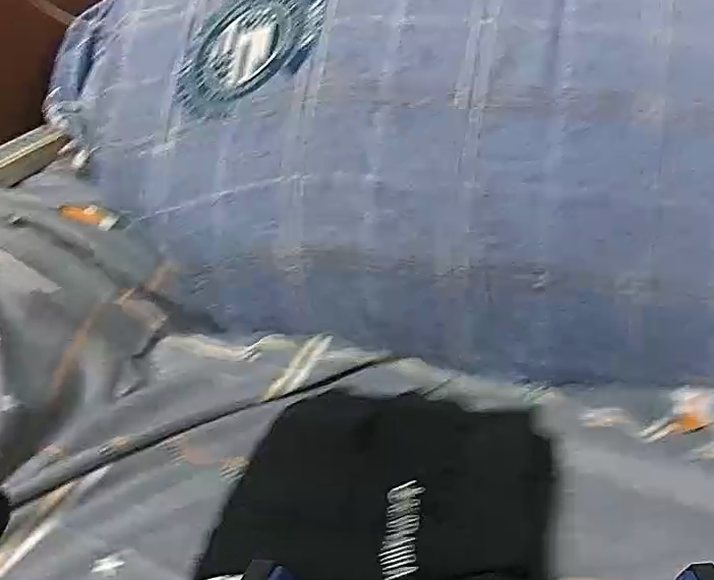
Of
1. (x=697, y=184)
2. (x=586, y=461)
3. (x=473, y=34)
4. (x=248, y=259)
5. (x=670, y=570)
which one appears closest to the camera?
(x=670, y=570)

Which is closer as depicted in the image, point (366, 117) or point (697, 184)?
point (697, 184)

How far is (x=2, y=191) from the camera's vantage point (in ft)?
1.991

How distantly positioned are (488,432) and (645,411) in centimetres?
20.5

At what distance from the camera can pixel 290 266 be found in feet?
1.975

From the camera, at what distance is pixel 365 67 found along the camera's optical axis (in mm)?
571

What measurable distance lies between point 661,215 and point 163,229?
1.600ft

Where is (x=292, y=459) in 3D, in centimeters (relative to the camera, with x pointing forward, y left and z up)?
(34.1, 3.8, -9.3)

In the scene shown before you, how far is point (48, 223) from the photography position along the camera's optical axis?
58.2 centimetres

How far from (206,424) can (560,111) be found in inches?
15.33

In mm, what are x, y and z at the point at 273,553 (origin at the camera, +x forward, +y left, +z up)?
(279, 44, -123)

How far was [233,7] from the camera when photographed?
24.40 inches

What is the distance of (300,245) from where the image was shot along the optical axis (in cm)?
59.6

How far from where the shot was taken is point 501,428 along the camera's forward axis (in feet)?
1.125

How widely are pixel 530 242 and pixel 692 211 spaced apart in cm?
14.5

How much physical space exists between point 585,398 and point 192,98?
49.2 cm

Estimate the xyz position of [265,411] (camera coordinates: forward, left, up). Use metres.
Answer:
(0.474, 0.071, -0.091)

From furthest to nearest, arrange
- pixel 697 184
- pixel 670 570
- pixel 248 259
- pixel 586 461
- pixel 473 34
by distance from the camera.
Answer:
pixel 248 259, pixel 473 34, pixel 697 184, pixel 586 461, pixel 670 570

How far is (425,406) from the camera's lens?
0.360 meters

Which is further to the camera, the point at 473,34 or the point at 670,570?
the point at 473,34

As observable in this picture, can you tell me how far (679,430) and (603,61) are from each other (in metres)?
0.327

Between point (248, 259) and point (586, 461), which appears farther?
point (248, 259)

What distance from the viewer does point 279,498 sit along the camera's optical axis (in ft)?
1.027
